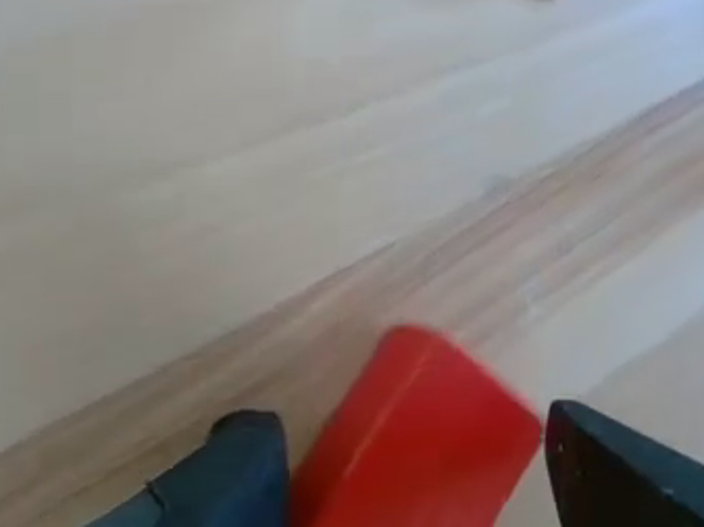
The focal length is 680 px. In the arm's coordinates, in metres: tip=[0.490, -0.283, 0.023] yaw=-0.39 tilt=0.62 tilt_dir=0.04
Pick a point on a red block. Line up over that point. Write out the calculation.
Red block: pixel (400, 488)
Where the gripper would land: (405, 435)
Error right in the picture ~ 0.000 m
Error up in the picture ~ -0.009 m
Picture right, in the arm's axes = (cos(yaw), sin(yaw)) = (cos(-0.39), sin(-0.39)) = (0.925, -0.380)
Picture up, in the arm's axes = (-sin(yaw), cos(yaw)) = (0.380, 0.925)
Move = error right * picture right + error up * picture up = 0.000 * (0.925, -0.380) + (-0.009) * (0.380, 0.925) = (-0.003, -0.008) m
Goal = tip + move = (0.490, -0.283) + (-0.003, -0.008) = (0.487, -0.291) m
Length of the move = sqrt((-0.003)**2 + (-0.008)**2) = 0.009 m
Lined up before the move (within 0.02 m)? 0.009 < 0.02, so yes
